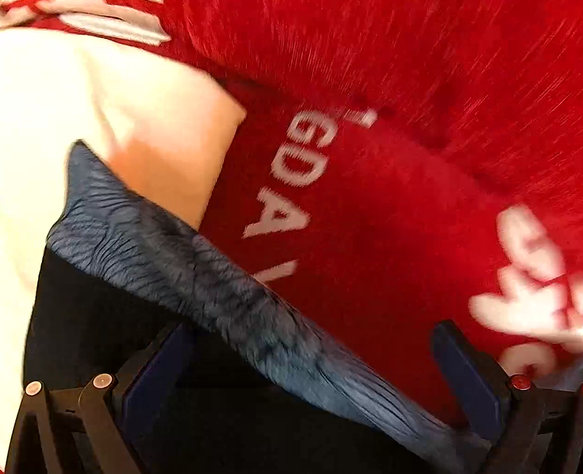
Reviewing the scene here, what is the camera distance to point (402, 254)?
6.59 inches

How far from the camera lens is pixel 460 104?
5.01 inches

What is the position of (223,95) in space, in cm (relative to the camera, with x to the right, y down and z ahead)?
(-4.3, -8.7, 15.9)

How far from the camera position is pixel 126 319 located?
0.369 feet

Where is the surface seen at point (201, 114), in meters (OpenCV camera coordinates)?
(-0.054, -0.071, 0.153)

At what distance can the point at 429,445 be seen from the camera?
0.297 feet

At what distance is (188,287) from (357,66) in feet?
0.464

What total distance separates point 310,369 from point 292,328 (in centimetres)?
1.8

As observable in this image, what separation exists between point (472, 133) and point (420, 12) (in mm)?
83

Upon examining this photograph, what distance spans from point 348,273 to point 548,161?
0.149m

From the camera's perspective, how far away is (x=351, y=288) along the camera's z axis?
0.155 m

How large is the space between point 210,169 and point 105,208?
0.061 metres

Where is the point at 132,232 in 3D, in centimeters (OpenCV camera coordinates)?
(-7.1, -0.2, 11.4)

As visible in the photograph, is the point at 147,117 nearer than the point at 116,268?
No

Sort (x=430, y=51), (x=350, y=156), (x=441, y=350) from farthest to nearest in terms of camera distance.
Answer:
(x=350, y=156)
(x=430, y=51)
(x=441, y=350)

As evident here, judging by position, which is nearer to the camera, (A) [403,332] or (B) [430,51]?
(B) [430,51]

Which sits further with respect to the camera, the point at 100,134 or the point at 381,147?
the point at 381,147

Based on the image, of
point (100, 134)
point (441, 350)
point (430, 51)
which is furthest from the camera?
point (100, 134)

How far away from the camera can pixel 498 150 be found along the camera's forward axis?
14.0 centimetres

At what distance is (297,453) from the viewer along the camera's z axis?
90 mm

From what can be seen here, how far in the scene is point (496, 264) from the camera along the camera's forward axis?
0.610 feet

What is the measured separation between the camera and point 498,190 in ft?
0.602
